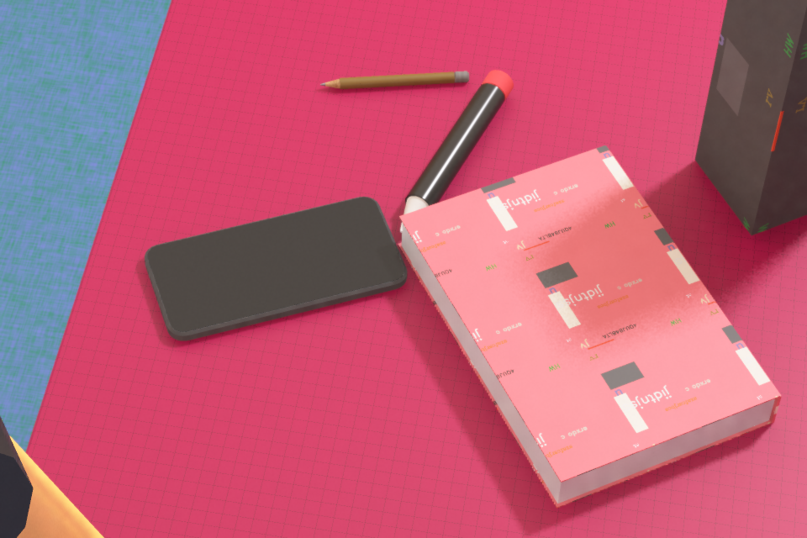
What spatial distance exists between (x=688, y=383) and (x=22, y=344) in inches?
40.83

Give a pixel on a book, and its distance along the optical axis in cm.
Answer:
(586,324), 132.8 cm

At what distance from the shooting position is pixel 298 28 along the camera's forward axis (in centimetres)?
151.1

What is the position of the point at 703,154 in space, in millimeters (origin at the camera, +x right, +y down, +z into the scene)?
(191, -73, 1435)

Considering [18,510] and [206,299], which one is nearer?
[18,510]

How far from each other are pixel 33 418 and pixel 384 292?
0.848 metres

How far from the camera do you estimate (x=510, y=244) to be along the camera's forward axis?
4.478 feet

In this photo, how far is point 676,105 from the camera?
1.479 metres

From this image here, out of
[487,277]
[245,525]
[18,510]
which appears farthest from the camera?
[487,277]

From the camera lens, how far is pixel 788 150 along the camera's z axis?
1356 mm

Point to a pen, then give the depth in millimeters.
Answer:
[398,80], 1476 millimeters

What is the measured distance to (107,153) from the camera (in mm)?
2349

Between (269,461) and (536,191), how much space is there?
24.5cm

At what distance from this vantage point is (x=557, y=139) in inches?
57.35

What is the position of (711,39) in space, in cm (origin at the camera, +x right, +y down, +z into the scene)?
(20.8, -15.4, 151.7)

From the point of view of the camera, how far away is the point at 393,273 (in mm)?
1373

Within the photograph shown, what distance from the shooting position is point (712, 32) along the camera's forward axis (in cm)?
152.2

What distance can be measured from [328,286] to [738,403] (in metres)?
0.257
